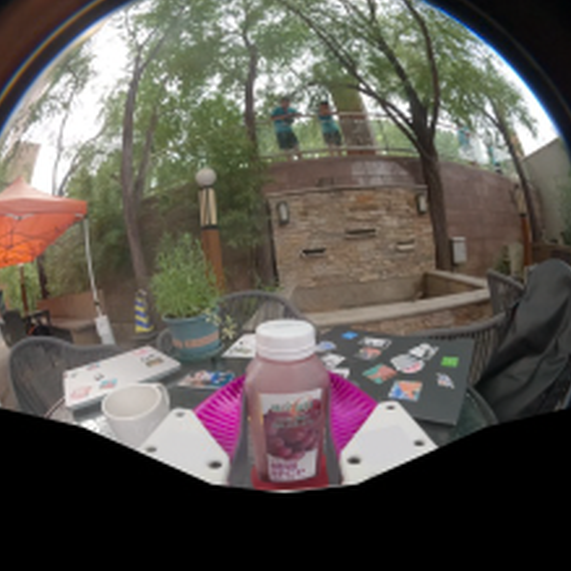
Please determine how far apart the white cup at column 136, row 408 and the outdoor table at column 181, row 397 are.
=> Approx. 15 centimeters.
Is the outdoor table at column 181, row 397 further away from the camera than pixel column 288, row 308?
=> No.
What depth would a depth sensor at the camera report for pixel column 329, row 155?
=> Approx. 294 centimeters.
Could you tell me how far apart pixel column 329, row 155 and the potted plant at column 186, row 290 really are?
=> Approx. 325 centimeters.
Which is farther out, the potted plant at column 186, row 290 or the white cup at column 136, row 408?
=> The potted plant.
